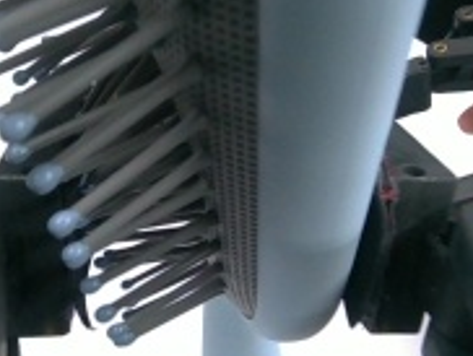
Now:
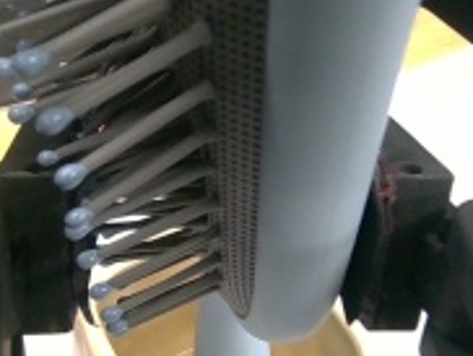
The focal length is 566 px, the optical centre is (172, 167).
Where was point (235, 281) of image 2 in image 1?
on the gripper
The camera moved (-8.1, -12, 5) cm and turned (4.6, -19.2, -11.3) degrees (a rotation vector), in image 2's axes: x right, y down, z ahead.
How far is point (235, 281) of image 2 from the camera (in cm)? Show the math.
In image 1: it moves with the camera, so can't triangulate
Depth ≈ 9.2 cm
